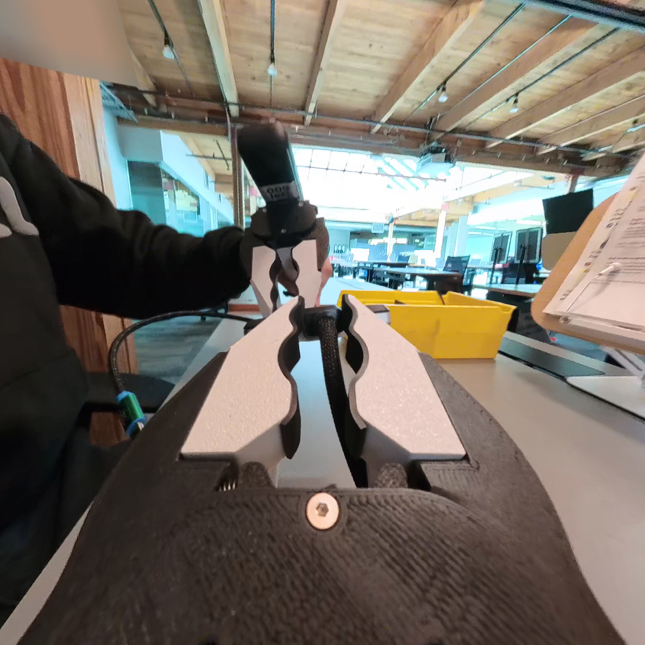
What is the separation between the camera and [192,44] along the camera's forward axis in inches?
134.37

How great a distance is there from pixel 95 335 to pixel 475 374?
3.042 ft

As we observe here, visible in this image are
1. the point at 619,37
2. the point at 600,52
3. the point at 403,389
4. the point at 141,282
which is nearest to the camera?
the point at 403,389

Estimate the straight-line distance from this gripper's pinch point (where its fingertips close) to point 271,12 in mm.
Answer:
4286

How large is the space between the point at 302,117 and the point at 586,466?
235.10 inches

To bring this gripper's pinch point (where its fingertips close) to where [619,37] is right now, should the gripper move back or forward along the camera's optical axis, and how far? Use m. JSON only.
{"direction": "forward", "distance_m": 2.951}

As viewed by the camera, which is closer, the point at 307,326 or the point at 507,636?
the point at 507,636

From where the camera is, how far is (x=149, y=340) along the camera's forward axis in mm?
2771

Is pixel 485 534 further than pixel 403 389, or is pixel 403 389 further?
pixel 403 389

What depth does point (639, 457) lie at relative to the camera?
10.33 inches

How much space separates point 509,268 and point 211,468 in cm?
494.1

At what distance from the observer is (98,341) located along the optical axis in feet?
2.461

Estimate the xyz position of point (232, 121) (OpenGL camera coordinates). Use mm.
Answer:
(-1536, 3419, -4609)

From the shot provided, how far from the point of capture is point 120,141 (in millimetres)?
4440

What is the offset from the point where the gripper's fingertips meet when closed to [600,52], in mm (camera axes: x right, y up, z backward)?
(3427, 3310, -3180)

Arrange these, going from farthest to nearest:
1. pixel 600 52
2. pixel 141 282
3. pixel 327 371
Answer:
pixel 600 52
pixel 141 282
pixel 327 371

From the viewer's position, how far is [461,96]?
4301 millimetres

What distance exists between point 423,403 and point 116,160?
6016mm

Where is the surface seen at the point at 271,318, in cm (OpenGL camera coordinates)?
(-2.1, 0.2, -11.1)

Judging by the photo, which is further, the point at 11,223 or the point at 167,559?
the point at 11,223

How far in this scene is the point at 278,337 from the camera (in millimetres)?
100

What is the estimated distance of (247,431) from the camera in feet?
0.222

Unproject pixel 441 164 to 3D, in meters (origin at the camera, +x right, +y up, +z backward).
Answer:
(2.172, 2.881, -4.921)

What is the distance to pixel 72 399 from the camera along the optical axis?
0.939 ft

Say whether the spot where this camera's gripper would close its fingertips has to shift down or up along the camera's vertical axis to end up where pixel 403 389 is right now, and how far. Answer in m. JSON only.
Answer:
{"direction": "down", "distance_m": 0.034}

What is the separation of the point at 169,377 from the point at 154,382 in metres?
1.783

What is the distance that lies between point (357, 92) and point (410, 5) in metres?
1.577
